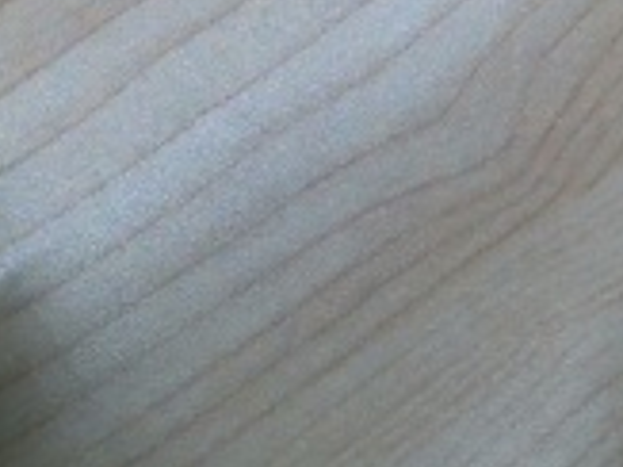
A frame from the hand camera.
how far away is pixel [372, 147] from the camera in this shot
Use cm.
It's about 10.5 centimeters away.

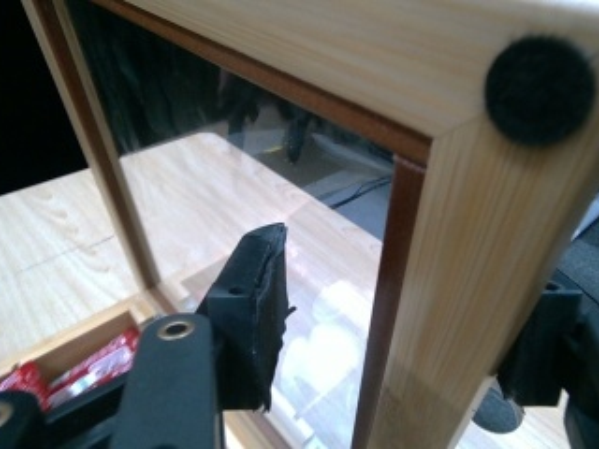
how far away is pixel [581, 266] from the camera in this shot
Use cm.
It's about 131.0 centimeters away.

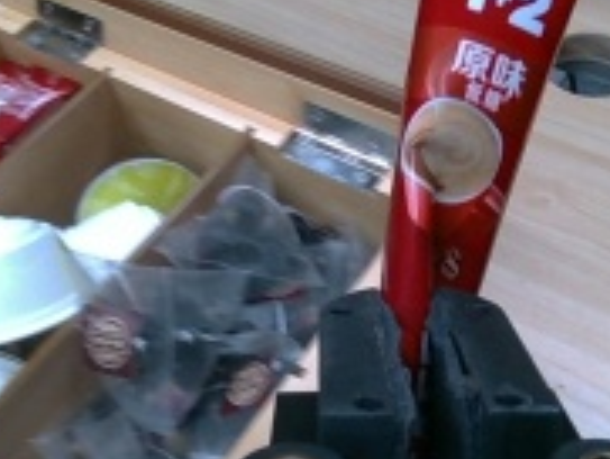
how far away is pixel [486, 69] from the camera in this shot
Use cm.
It's about 9.0 centimeters away.

